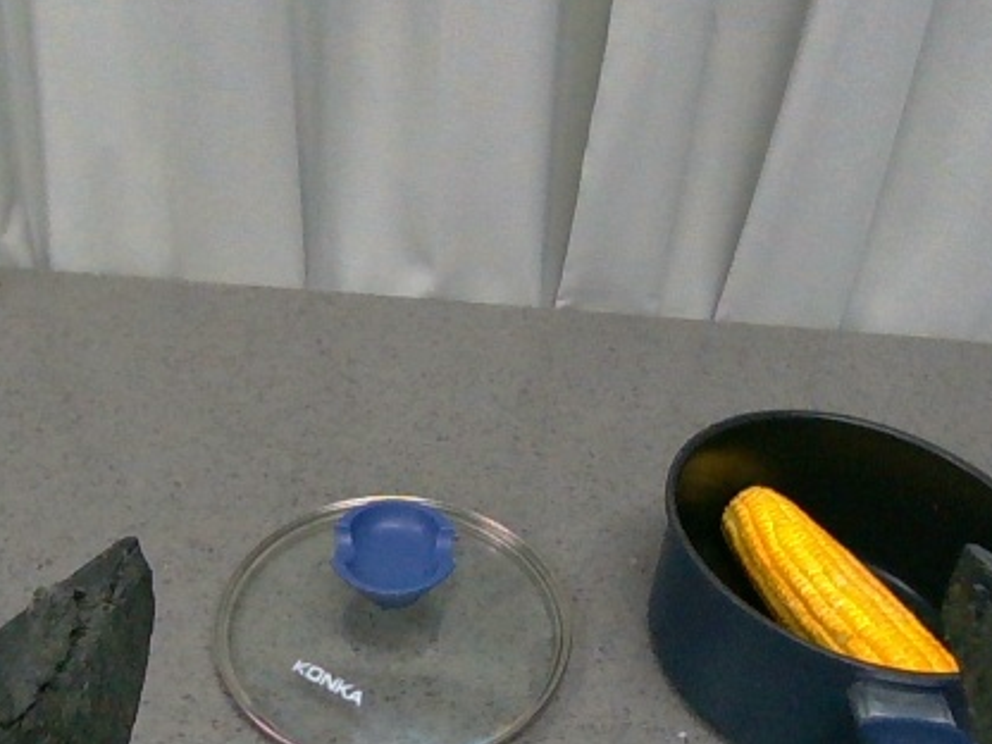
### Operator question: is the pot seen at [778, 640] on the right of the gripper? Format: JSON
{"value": true}

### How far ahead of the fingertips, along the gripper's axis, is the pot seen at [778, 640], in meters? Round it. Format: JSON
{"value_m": 0.19}

